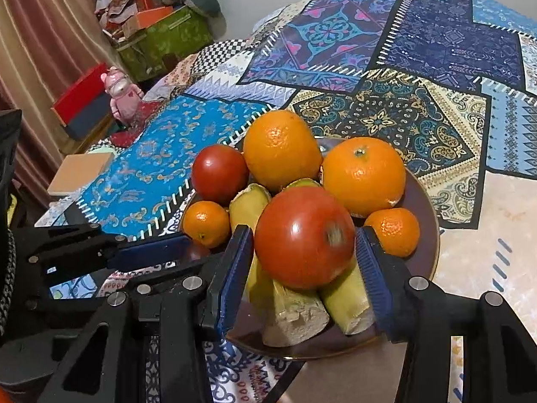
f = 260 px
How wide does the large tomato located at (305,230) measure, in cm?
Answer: 4.5 centimetres
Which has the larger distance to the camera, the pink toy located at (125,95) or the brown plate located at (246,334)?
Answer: The pink toy
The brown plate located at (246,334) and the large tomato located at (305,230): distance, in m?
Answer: 0.084 metres
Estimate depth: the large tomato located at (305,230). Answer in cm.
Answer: 10.7 centimetres
